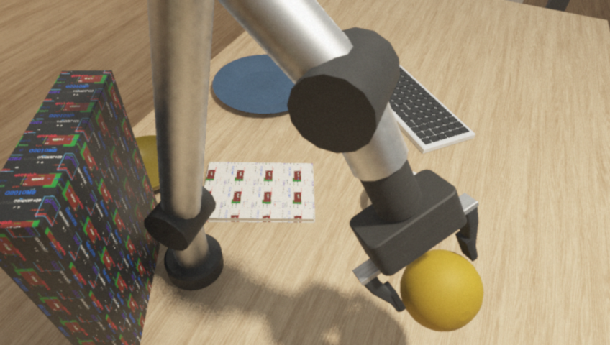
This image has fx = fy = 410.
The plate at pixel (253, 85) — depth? Approximately 0.972 meters
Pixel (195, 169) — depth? Approximately 0.446 meters
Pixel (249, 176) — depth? Approximately 0.757 meters
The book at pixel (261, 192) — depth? Approximately 0.731 meters
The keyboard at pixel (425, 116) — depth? Approximately 0.894 meters
